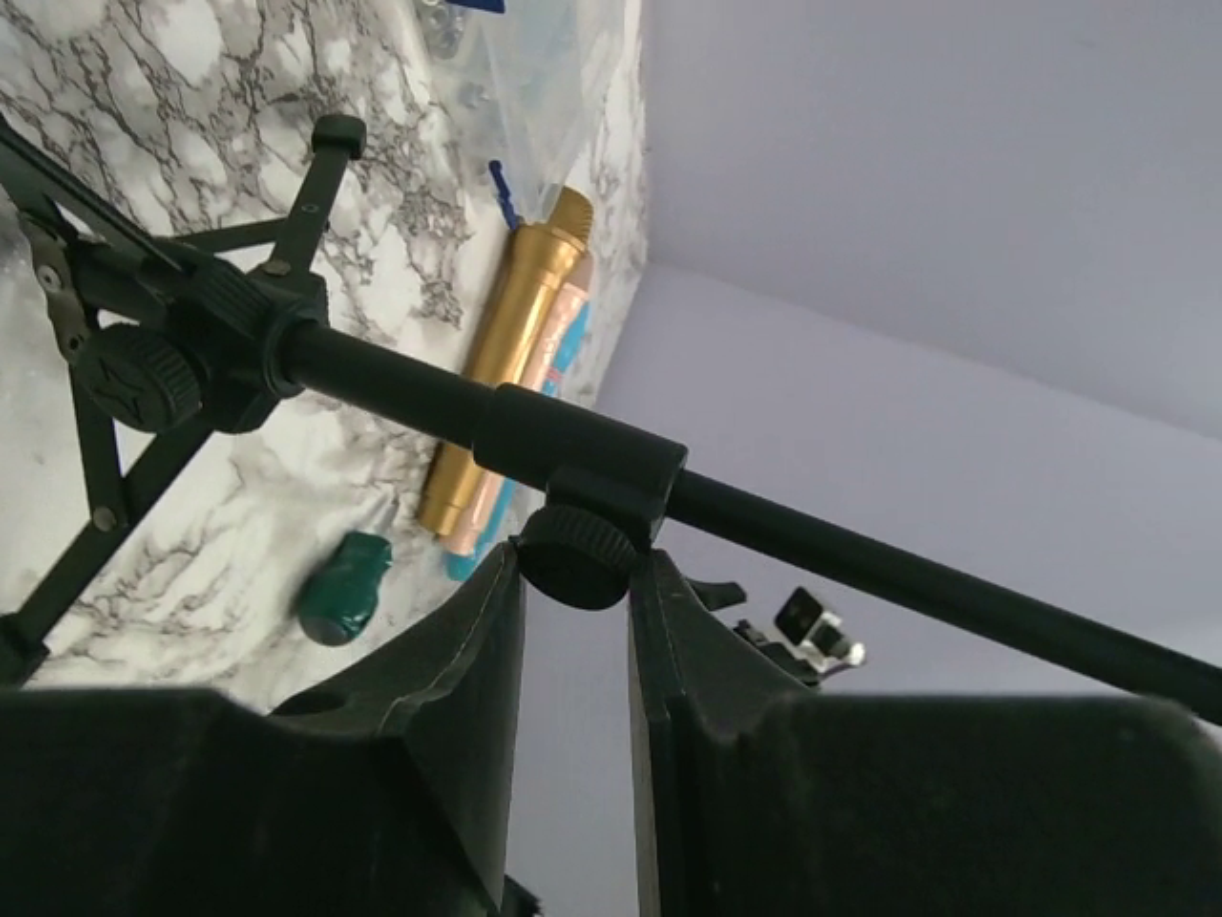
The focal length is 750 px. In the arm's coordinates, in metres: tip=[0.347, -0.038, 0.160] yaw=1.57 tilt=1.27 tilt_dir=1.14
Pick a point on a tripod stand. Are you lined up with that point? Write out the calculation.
Tripod stand: at (573, 446)
Spot straight below the gripper: (206, 432)
Error right in the image ≈ 0.018 m
Error up in the image ≈ 0.014 m
Image right, in the arm's axes = (cos(yaw), sin(yaw)) = (cos(1.57), sin(1.57)) = (0.001, 1.000)
Image up, in the arm's axes = (-sin(yaw), cos(yaw)) = (-1.000, 0.001)
Move = error right × image right + error up × image up = 0.018 × (0.001, 1.000) + 0.014 × (-1.000, 0.001) = (-0.014, 0.018) m
New position = tip + move = (0.347, -0.038) + (-0.014, 0.018) = (0.333, -0.020) m
Length of the move = √((-0.014)² + 0.018²) = 0.023 m
Lined up (within 0.02 m)? 0.023 ≥ 0.02, so no
